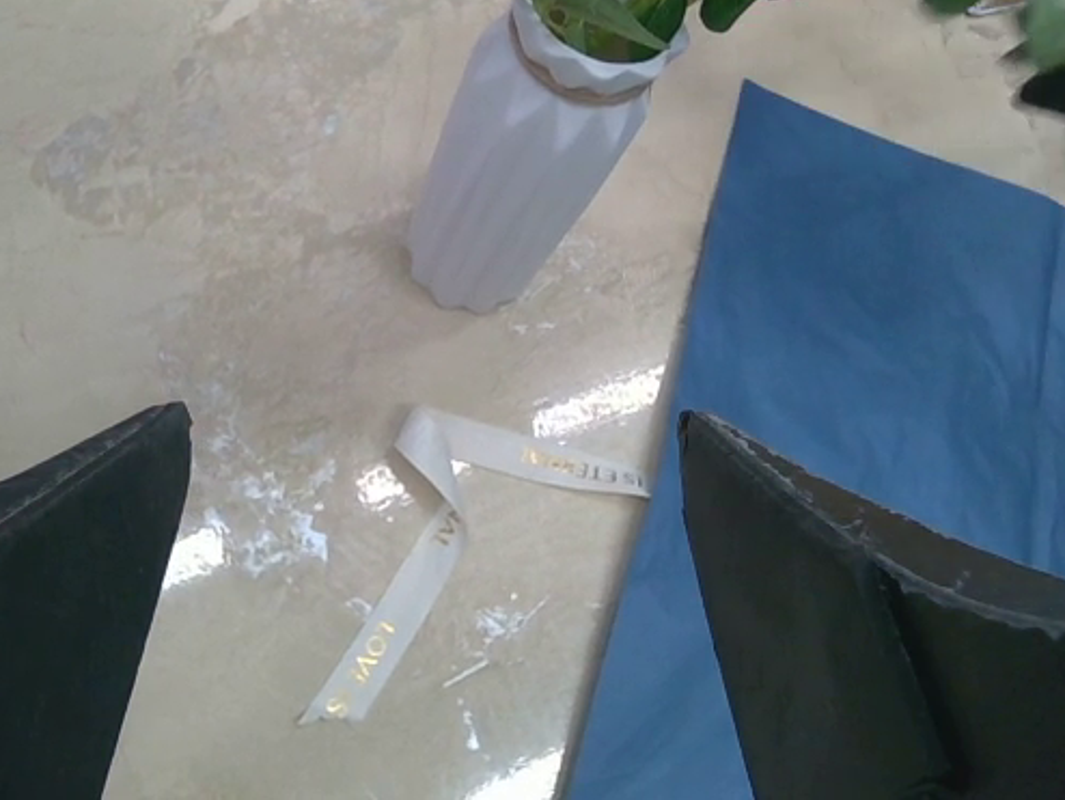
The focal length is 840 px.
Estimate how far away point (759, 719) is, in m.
0.107
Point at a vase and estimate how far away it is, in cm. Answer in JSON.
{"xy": [542, 121], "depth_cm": 32.6}
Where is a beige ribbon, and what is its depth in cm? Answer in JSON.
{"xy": [432, 443], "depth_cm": 45.7}
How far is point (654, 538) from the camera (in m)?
0.484
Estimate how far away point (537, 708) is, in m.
0.441
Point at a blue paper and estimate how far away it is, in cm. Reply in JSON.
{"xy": [930, 335], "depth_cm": 58.2}
